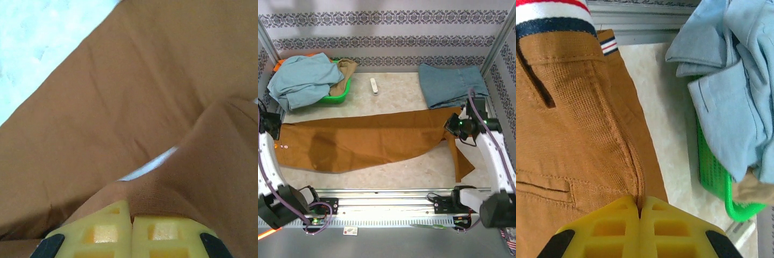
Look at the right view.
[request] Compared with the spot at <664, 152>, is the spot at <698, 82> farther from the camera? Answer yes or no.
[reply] No
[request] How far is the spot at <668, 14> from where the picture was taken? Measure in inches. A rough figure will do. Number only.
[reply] 16
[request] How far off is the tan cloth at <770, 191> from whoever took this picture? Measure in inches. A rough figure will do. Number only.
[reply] 18
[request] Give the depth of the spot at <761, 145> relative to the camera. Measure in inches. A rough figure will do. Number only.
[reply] 14
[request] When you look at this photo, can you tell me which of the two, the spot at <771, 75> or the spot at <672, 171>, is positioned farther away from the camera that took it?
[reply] spot at <672, 171>
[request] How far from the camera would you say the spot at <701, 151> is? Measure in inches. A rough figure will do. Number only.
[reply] 17
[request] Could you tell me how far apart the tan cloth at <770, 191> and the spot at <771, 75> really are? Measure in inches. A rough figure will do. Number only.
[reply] 11
